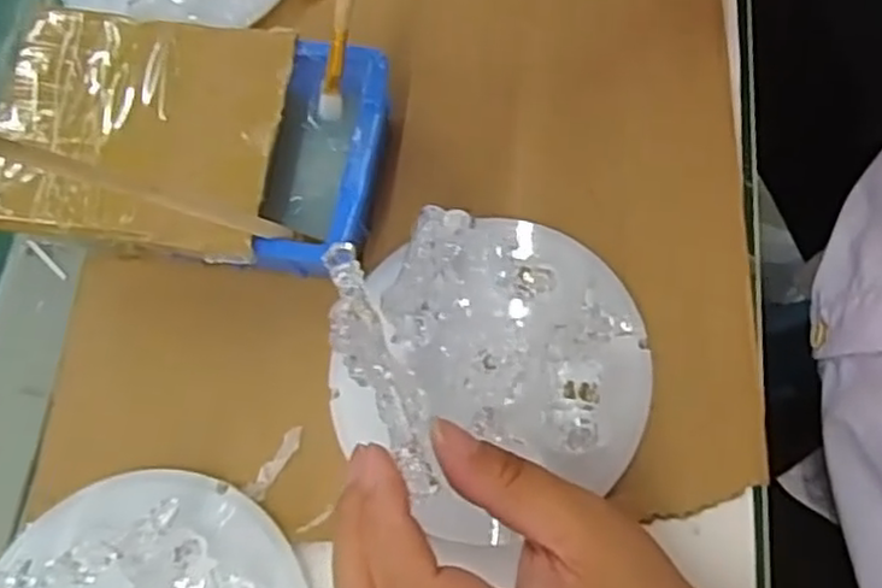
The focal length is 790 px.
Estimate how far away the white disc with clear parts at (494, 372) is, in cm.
32.9
